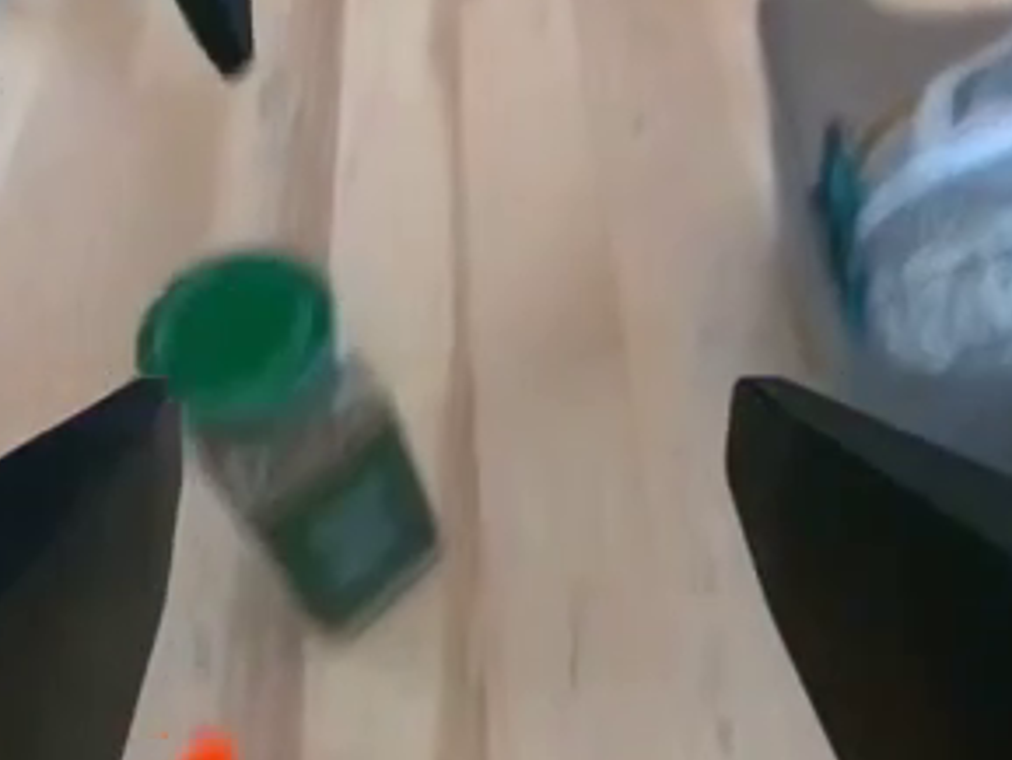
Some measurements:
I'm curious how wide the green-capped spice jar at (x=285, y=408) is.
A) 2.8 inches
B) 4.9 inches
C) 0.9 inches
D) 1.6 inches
D
